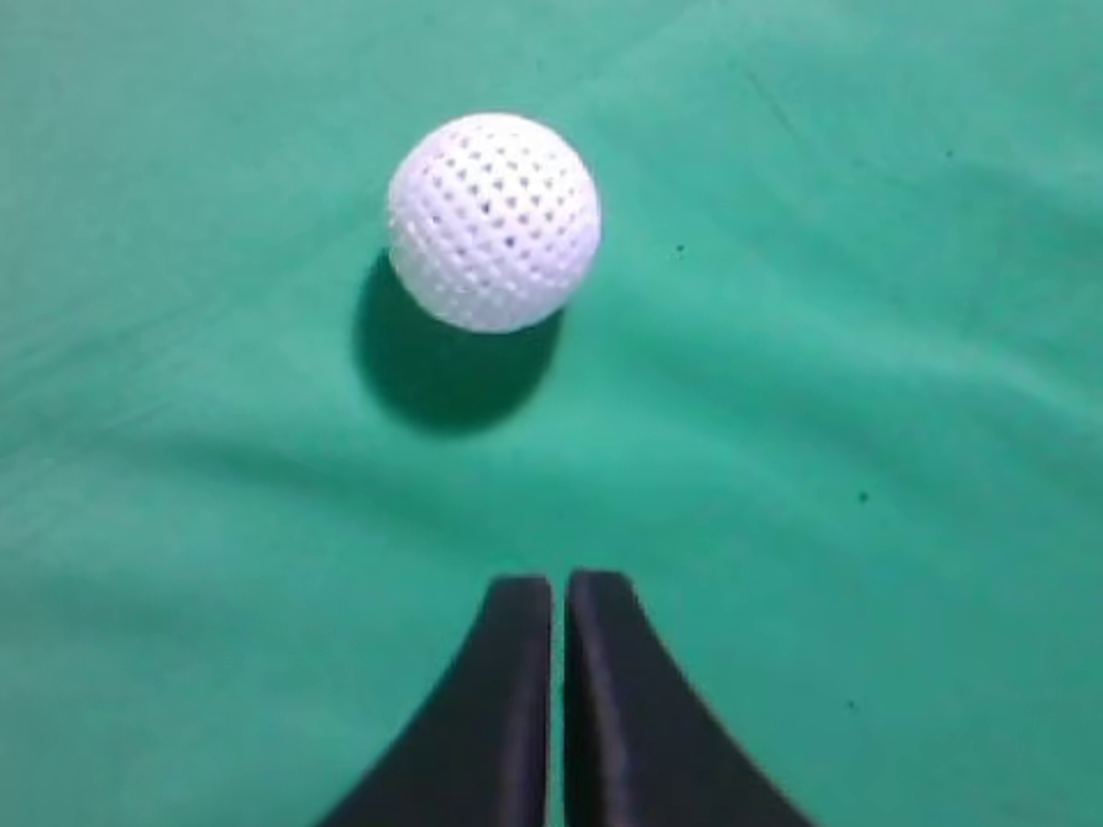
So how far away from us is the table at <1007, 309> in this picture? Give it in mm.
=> 242 millimetres
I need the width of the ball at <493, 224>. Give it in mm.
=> 39 millimetres
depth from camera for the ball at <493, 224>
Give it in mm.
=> 197 millimetres
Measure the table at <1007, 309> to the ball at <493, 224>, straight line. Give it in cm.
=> 11.7 centimetres
